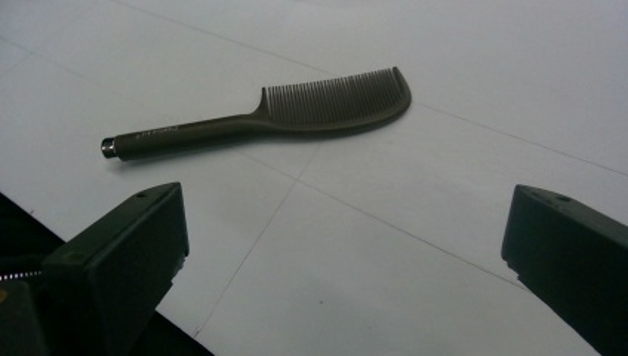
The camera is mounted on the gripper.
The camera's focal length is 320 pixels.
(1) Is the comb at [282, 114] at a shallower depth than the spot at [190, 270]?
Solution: no
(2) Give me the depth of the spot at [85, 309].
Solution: 0.056 meters
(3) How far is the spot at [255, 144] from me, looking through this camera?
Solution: 0.230 meters
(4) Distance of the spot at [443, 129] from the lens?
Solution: 0.219 meters
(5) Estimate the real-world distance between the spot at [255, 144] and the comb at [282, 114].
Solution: 0.028 meters
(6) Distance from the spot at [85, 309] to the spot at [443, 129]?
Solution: 0.215 meters
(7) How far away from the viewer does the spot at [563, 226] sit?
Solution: 0.074 meters
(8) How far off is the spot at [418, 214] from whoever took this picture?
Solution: 0.194 meters
